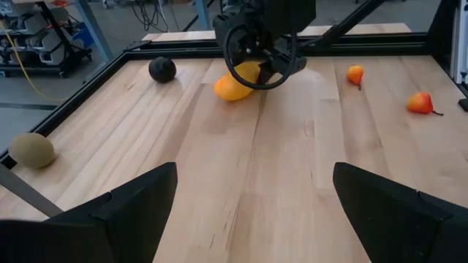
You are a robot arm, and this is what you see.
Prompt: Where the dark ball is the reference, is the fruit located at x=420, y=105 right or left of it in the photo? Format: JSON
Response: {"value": "right"}

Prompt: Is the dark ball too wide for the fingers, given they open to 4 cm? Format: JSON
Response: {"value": true}

